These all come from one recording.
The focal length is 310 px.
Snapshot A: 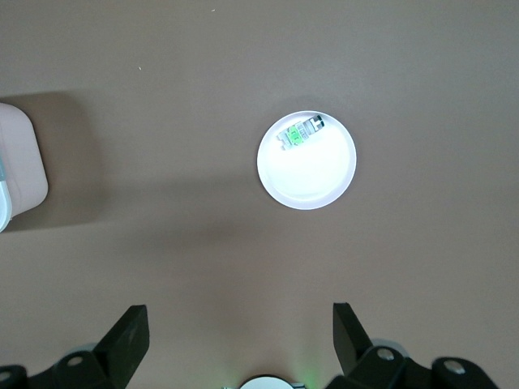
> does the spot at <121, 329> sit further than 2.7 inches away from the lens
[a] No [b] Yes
b
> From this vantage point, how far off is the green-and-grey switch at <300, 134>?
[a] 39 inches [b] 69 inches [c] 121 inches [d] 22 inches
d
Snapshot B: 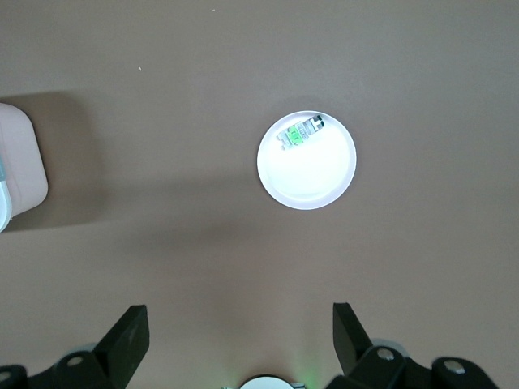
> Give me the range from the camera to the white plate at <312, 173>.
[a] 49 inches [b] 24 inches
b
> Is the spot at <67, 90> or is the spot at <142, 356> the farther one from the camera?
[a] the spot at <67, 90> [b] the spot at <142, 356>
a
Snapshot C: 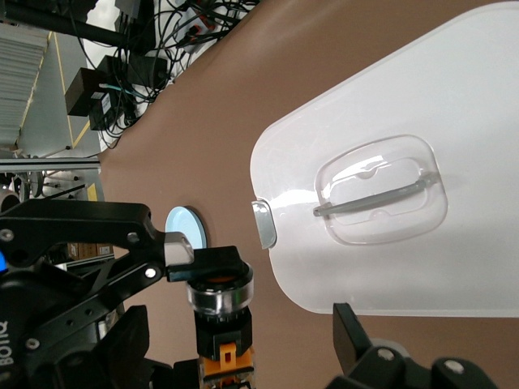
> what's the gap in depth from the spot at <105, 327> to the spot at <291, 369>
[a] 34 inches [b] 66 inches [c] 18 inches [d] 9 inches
c
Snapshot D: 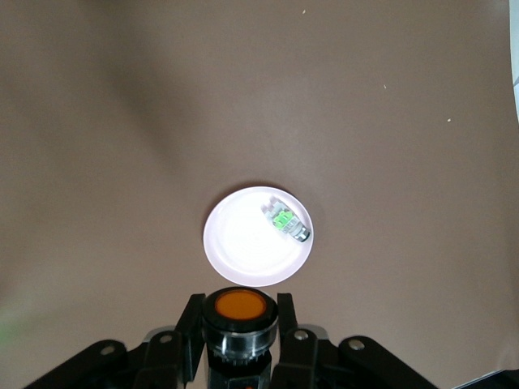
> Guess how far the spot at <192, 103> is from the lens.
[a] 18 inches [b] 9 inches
a
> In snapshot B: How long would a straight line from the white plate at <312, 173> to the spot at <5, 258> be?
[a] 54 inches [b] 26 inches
b
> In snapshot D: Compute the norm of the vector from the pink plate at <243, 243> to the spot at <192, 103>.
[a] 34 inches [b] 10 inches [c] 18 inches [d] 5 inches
b
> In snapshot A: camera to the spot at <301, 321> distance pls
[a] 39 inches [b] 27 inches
b
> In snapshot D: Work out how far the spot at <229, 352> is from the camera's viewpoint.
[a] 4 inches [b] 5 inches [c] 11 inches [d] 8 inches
b
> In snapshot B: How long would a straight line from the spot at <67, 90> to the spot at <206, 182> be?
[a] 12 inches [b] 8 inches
a
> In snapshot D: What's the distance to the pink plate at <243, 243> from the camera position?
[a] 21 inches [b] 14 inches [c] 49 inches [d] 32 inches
a
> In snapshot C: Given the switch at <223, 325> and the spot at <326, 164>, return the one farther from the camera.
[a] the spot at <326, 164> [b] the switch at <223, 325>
a
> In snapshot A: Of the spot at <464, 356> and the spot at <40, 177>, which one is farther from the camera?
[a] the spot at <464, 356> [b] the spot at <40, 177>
a
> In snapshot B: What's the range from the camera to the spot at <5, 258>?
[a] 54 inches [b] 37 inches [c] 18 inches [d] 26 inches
d
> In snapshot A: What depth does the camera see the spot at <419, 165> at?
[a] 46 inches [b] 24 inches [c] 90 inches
b
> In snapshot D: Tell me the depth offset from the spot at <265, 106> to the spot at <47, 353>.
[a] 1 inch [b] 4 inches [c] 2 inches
b
